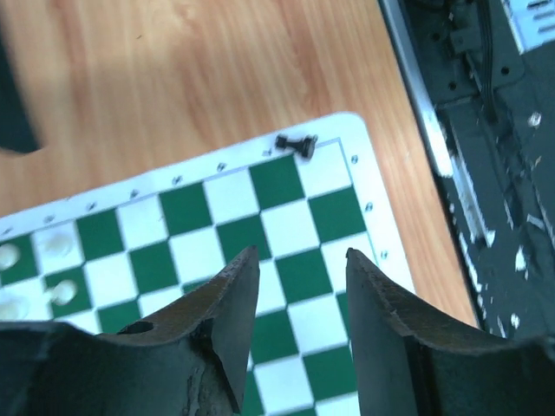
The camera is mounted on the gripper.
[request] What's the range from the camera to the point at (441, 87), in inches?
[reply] about 10.8 inches
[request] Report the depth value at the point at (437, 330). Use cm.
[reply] about 7.1 centimetres
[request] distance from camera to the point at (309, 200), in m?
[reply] about 0.285 metres
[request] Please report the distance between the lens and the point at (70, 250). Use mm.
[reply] about 311 millimetres
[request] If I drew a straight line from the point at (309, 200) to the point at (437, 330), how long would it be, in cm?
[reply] about 21.6 centimetres
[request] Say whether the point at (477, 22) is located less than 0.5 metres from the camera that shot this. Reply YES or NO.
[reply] YES
